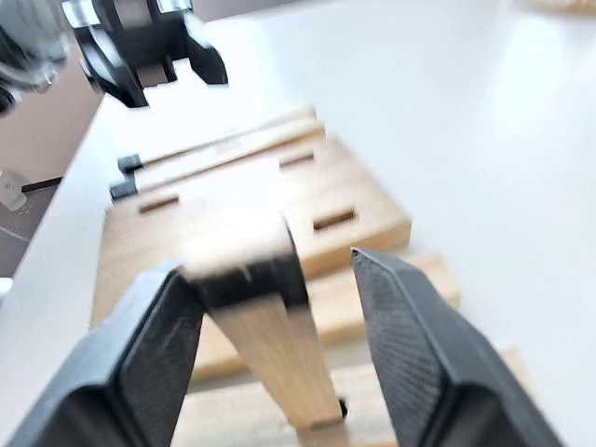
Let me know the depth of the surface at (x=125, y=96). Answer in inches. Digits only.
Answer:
5.9
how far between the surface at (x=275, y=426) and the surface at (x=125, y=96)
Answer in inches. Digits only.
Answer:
7.2
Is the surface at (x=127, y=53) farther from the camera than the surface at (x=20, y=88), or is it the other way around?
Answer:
surface at (x=20, y=88)
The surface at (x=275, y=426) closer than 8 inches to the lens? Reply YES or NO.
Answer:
YES
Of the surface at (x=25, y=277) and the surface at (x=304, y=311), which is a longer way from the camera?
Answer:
surface at (x=25, y=277)
